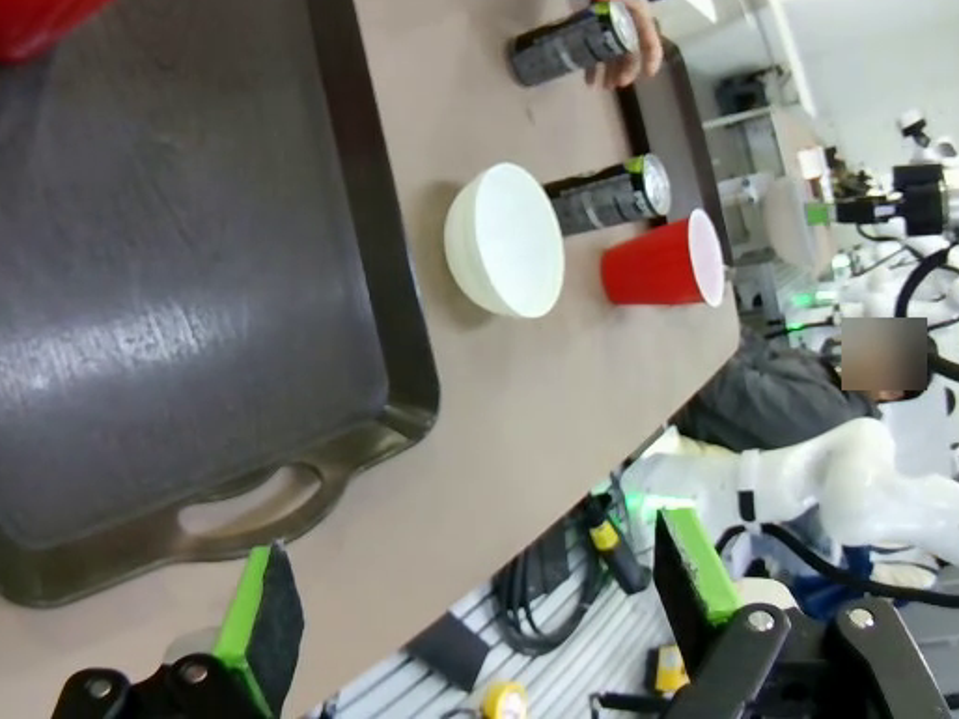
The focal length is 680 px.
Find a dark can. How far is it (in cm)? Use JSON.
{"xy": [597, 36], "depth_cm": 54.3}
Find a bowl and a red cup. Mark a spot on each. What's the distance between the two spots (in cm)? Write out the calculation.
Bowl: at (506, 256), depth ≈ 46.9 cm
Red cup: at (672, 266), depth ≈ 59.8 cm
Difference across the image ≈ 17.0 cm
Depth difference = 59.8 − 46.9 = 12.9 cm
Distance = √(difference across the image² + depth difference²) = √(17.0² + 12.9²) = 21.3 cm
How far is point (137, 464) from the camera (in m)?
0.296
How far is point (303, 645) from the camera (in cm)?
34.9
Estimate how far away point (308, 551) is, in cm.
36.6
